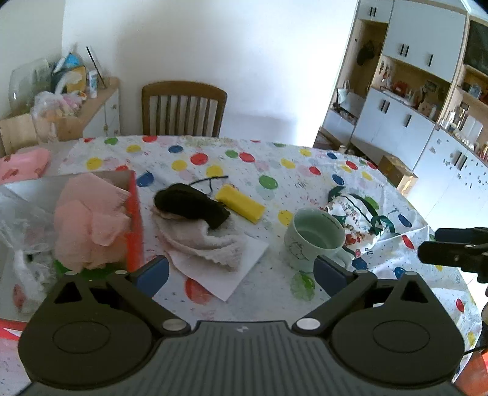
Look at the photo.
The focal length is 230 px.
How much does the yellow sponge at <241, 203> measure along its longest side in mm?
95 millimeters
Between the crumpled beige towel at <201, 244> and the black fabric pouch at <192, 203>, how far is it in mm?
69 millimeters
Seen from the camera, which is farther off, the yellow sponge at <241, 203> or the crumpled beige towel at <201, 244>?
the yellow sponge
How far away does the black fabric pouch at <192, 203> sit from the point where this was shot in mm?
341 millimeters
